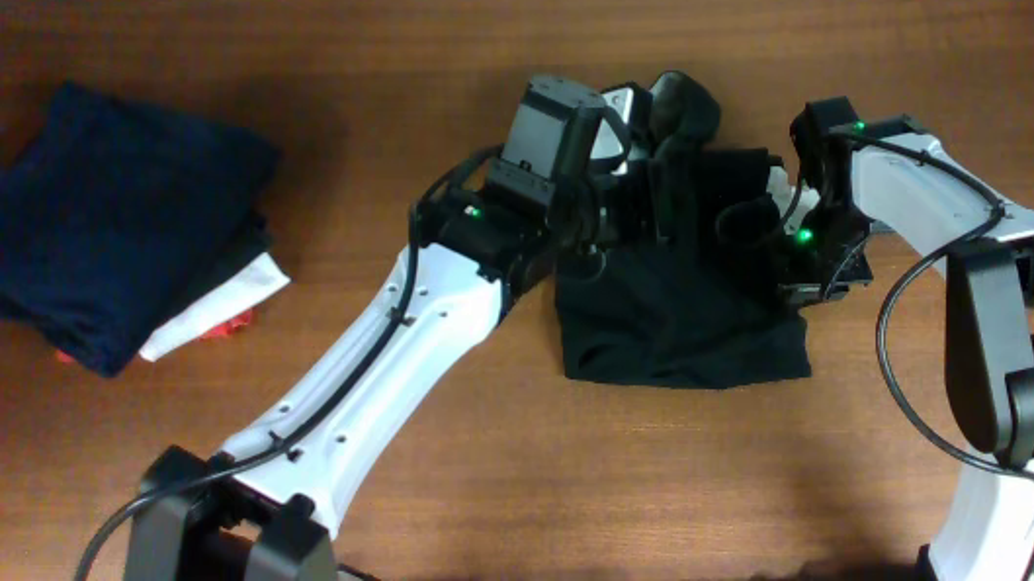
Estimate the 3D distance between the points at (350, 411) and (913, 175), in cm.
40.9
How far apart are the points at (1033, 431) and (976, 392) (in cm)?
3.7
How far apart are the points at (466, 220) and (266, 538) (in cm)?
22.1
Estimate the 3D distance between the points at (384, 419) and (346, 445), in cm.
2.9
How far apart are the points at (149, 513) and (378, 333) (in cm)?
13.7
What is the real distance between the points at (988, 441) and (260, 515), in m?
0.403
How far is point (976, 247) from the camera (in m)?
0.523
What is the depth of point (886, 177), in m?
0.654
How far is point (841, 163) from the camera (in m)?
0.714
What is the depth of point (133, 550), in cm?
42.6
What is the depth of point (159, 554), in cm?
42.1
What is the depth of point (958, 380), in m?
0.549
